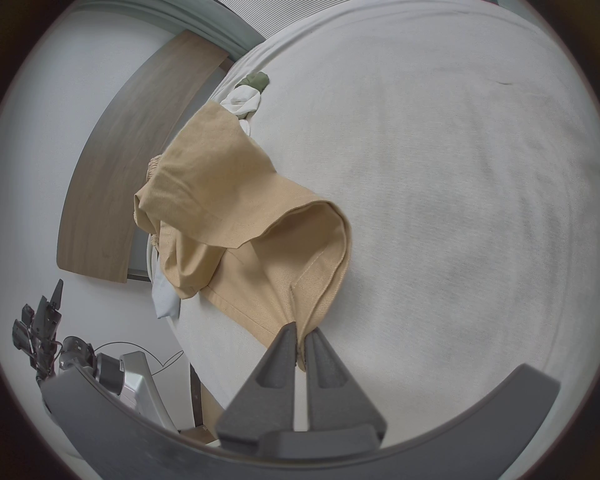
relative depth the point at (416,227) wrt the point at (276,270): -1.2 inches
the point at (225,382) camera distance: 6.2 inches
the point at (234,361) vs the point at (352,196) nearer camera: the point at (352,196)
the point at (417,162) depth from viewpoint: 3.6 inches
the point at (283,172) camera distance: 6.6 inches
